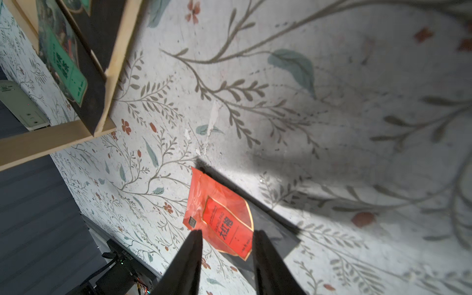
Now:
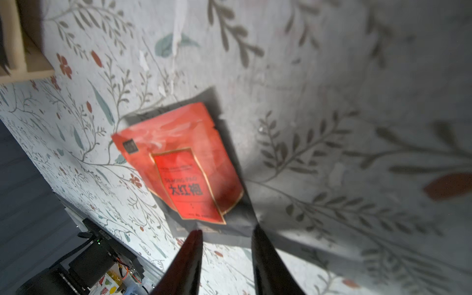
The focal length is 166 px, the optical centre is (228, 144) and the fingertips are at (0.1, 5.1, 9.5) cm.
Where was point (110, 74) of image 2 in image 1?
[161, 137]
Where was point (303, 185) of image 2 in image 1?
[289, 215]
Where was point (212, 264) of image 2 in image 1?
[228, 278]
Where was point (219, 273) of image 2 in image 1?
[233, 287]
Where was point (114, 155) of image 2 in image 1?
[153, 188]
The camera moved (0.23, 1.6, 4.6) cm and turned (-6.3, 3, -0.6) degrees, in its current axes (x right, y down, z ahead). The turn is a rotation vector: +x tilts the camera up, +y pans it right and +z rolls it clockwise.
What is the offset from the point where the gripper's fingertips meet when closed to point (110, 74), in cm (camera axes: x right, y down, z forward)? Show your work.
In image 1: (161, 137)
Lens distortion: small, but non-square pixels can throw off triangulation
Depth ≈ 9.9 cm
Right of the camera ≈ -7.0 cm
Down from the camera ≈ -3.9 cm
From the fingertips = (right, down, depth) - fingertips = (-7.0, -3.9, 9.9) - (0.1, 5.1, 9.5) = (-7.1, -9.0, 0.4) cm
Between the fingers? no
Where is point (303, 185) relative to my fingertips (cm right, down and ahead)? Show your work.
In image 1: (289, 215)
Lens distortion: small
With the camera's turn undone = (289, 215) rotated by (6.3, -3, 0.6) degrees = (277, 194)
Disparity in x = 277 - 303 = -26 px
Pixels from centre = 277 - 228 = 49 px
Depth = (focal length × move right - pixels from centre × move ahead) / disparity = (166 × 0.23 - 49 × 4.6) / (-26) = (38.18 - 225.4) / (-26) = -187.22 / (-26) = 7.2 cm
Right of the camera = (x - centre x) × depth / focal length = (303 - 228) × 7.2 / 166 = 3.3 cm
Down from the camera = (y - centre y) × depth / focal length = (185 - 144) × 7.2 / 166 = 1.8 cm
From the fingertips = (right, down, depth) - fingertips = (3.3, 1.8, 7.2) - (0.1, 5.1, 9.5) = (3.2, -3.3, -2.3) cm
Between the fingers? no
